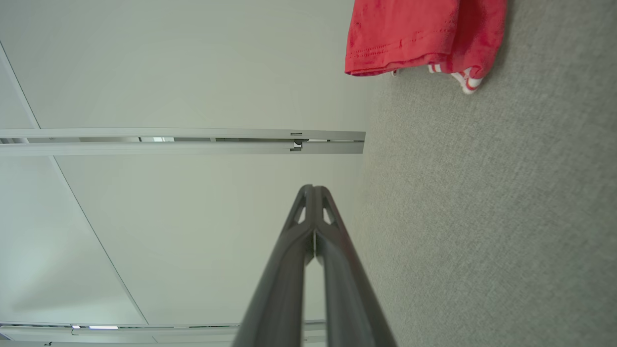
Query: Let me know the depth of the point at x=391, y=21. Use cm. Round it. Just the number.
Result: 19
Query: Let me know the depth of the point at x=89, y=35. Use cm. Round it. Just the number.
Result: 45
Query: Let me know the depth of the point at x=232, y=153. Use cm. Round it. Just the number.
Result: 57
